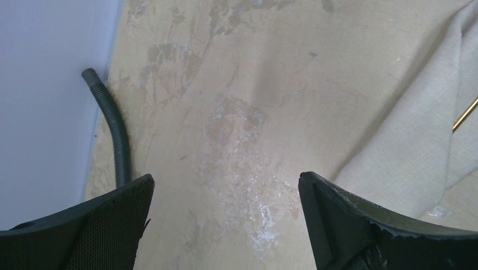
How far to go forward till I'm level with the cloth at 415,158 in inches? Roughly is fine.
around 3 in
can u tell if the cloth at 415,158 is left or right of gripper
right
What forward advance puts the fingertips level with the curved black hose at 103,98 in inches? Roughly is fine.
around 9 in
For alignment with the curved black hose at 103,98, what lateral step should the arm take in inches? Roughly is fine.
9 in to the left
